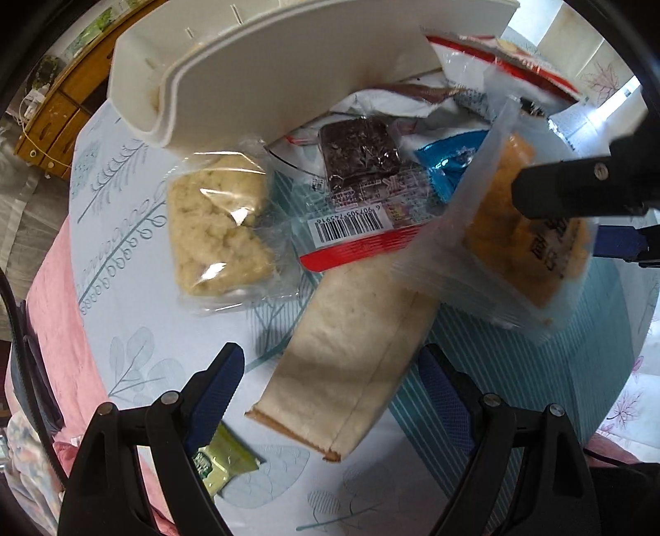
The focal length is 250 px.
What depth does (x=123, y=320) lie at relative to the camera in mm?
143

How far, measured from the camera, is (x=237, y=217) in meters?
0.113

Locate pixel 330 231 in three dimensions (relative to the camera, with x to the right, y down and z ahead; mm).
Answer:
(1, -23, 123)

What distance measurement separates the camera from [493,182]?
8.3 centimetres

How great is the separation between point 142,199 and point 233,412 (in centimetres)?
17.0

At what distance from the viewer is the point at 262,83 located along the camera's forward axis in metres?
0.090

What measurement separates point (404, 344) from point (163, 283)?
0.487 feet

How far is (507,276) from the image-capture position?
0.288ft

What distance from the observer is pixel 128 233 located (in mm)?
151

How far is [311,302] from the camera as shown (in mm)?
122

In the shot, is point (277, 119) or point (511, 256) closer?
point (511, 256)

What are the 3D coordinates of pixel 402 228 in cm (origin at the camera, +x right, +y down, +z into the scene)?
(3.7, -2.6, 12.3)

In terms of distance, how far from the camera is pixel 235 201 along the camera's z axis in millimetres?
112

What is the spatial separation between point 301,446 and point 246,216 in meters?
0.128

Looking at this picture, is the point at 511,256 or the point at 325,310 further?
the point at 325,310

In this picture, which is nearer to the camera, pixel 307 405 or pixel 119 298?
pixel 307 405

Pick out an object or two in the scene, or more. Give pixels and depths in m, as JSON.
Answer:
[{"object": "leaf-print tablecloth", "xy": [123, 288], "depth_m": 0.146}, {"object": "small green candy wrapper", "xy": [225, 459], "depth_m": 0.118}, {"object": "white plastic bin", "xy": [264, 74], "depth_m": 0.085}]

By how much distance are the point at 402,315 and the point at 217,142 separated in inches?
5.00
